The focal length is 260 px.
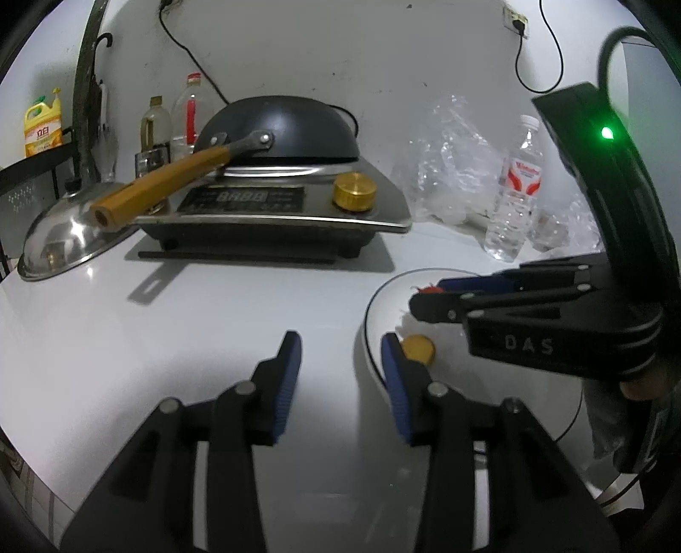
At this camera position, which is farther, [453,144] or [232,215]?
[453,144]

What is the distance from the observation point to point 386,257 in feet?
1.017

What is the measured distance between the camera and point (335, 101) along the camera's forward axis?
0.528m

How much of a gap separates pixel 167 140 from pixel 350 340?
0.636 metres

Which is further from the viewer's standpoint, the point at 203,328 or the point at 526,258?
the point at 526,258

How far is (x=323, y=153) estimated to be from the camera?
341mm

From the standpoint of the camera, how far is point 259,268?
262 mm

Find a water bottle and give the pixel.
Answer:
(515, 192)

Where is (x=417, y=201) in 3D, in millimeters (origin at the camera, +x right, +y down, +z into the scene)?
(137, -126, 425)

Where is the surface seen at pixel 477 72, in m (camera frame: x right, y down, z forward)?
(0.368, -0.536, 0.456)

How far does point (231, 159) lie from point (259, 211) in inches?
4.34

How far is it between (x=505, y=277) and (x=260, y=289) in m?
0.200

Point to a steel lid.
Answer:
(64,238)

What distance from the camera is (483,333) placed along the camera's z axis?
0.084 metres

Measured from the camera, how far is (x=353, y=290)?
24.5cm

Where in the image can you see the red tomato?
(428, 290)

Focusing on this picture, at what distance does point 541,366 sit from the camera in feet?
0.210

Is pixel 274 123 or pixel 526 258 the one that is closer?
pixel 274 123

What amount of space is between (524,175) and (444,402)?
349mm

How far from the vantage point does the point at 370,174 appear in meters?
0.340
